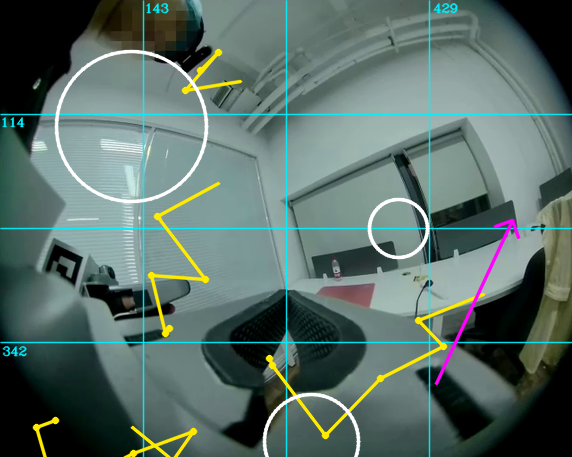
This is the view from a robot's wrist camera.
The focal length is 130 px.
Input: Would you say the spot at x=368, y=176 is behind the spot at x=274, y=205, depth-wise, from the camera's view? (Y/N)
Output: N
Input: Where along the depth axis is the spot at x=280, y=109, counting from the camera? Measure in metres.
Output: 1.46
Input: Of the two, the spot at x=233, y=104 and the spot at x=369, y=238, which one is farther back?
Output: spot at x=233, y=104
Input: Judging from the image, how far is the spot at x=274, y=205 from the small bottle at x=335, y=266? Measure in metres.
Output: 1.02
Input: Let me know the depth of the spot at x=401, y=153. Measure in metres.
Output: 1.03
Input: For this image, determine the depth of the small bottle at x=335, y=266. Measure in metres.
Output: 1.18
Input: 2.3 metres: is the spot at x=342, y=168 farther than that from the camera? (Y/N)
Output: N
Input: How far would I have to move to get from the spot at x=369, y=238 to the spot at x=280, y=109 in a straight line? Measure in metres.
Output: 1.91
